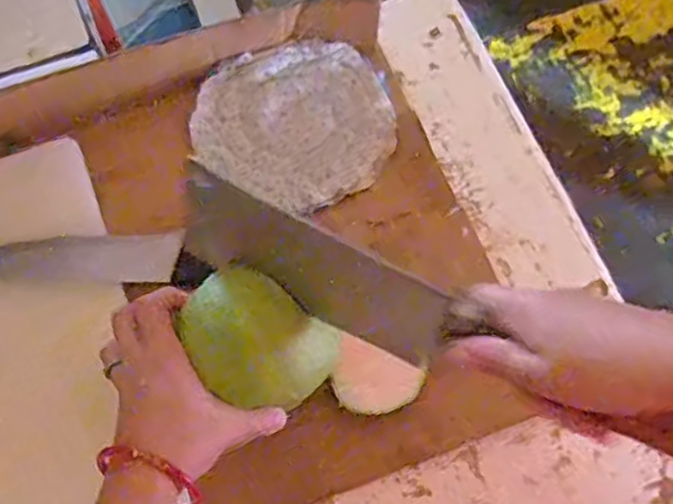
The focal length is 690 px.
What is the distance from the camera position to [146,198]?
0.62m

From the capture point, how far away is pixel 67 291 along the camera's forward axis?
61.2 centimetres

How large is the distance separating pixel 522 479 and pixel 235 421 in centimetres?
26.0

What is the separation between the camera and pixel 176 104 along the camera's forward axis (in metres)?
0.66

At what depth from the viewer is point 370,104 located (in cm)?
66.0

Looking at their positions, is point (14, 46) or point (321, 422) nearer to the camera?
point (321, 422)

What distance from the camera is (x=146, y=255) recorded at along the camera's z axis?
2.003 ft

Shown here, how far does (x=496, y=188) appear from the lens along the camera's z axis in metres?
0.64

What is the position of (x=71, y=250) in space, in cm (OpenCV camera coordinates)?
(-23.9, -0.1, 61.0)

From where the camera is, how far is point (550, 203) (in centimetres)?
63.4

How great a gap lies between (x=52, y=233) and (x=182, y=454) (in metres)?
0.29

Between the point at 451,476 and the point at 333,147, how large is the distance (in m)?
0.31

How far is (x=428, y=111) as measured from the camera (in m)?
0.68

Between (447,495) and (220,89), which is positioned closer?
(447,495)

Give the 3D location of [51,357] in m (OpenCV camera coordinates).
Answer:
(-0.260, 0.096, 0.610)

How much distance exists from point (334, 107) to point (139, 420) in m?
0.37

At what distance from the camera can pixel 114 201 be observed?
2.042ft

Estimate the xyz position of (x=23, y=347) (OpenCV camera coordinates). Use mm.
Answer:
(-283, 86, 604)

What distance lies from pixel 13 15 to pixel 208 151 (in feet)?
0.76

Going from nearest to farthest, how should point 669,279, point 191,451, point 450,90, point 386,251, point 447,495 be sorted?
1. point 191,451
2. point 447,495
3. point 386,251
4. point 450,90
5. point 669,279

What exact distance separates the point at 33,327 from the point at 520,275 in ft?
1.44

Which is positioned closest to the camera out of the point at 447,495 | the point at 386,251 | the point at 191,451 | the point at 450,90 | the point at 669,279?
the point at 191,451

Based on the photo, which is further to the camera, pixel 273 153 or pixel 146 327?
pixel 273 153
